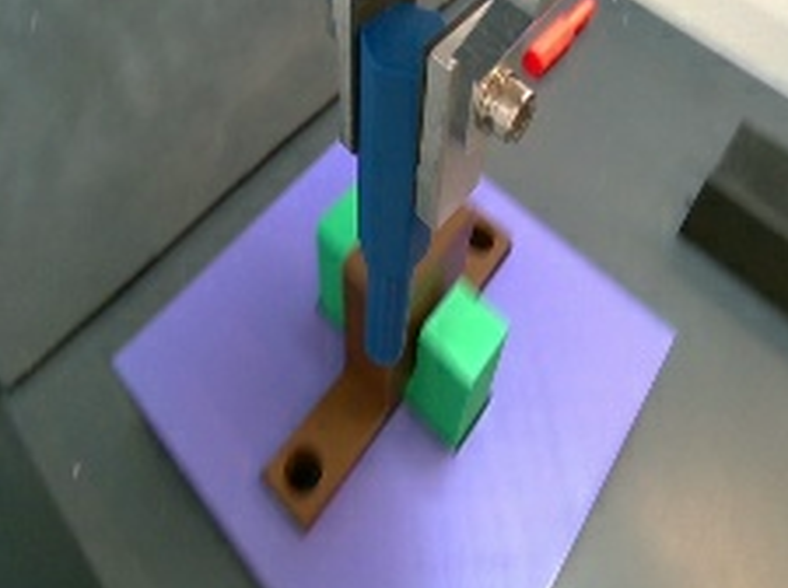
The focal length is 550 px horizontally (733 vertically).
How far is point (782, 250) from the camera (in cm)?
37.1
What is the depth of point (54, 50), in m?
0.360
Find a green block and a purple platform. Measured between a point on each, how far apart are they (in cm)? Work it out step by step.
Green block: at (460, 344), depth ≈ 25.1 cm
Purple platform: at (425, 575), depth ≈ 25.5 cm
Gap in the image plane ≈ 8.3 cm
Depth gap = 25.5 − 25.1 = 0.4 cm
Straight-line distance = √(gap in the image plane² + depth gap²) = √(8.3² + 0.4²) = 8.3 cm
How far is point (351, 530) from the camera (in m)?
0.264
